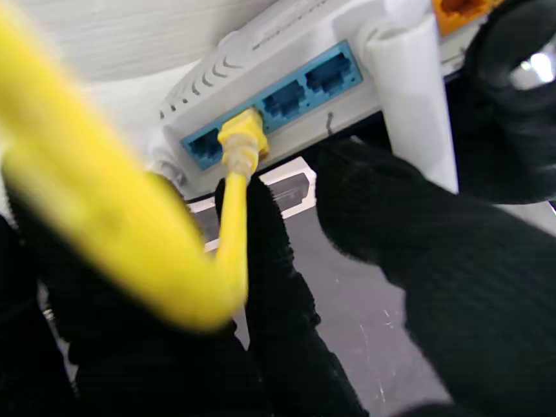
Q: Depth check: which is nearer the camera, the router at (284, 63) or pixel (234, 23)?
[1] the router at (284, 63)
[2] pixel (234, 23)
A: 1
Q: Depth estimate for pixel (208, 111), please.
[1] 0.078 m
[2] 0.120 m
A: 2
Q: Please tell me the depth of pixel (238, 97) as seen from the camera.
[1] 0.970 m
[2] 0.117 m
[3] 0.236 m
[4] 0.479 m
A: 2
Q: How far is pixel (318, 297) from where the picture was taken?
[1] 0.551 m
[2] 0.102 m
[3] 0.314 m
[4] 0.179 m
A: 1
Q: i need the depth for pixel (110, 95)
[1] 0.023 m
[2] 0.190 m
[3] 0.095 m
[4] 0.047 m
A: 2
Q: Pixel (247, 111) or pixel (101, 287): which one is nearer the camera?
[1] pixel (101, 287)
[2] pixel (247, 111)
A: 1
Q: Report the point-to-point distance between the router at (284, 63) and pixel (234, 23).
[1] 0.105 m
[2] 0.051 m
[3] 0.012 m
[4] 0.025 m
A: 1
